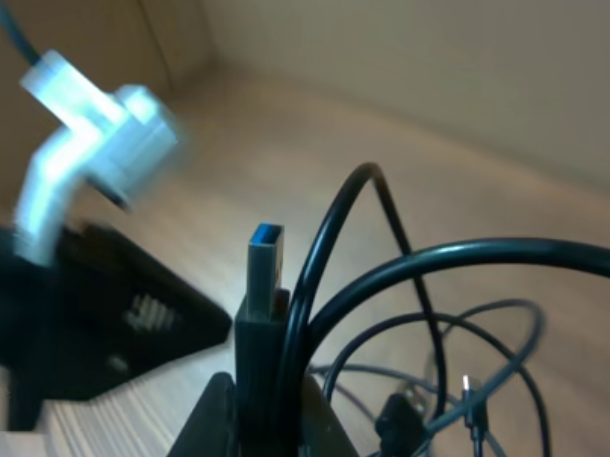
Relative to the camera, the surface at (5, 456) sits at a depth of 50 cm.
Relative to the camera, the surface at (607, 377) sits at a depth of 46 cm.
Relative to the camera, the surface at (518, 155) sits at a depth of 65 cm.
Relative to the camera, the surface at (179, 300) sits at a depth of 22 cm.
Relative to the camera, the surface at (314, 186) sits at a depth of 68 cm.
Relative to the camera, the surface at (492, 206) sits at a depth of 61 cm.
